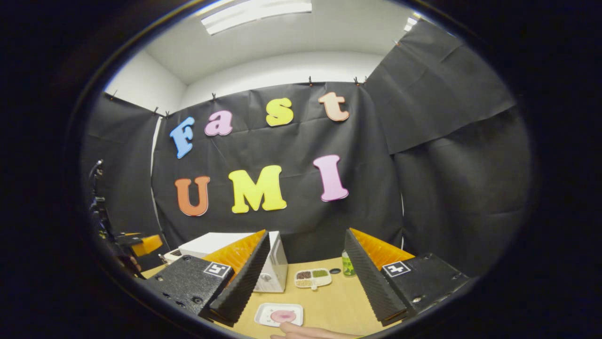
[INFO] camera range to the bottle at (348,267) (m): 0.486
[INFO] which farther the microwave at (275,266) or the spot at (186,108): spot at (186,108)
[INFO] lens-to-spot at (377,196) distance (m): 0.842
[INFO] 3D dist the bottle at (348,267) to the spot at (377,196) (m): 0.532
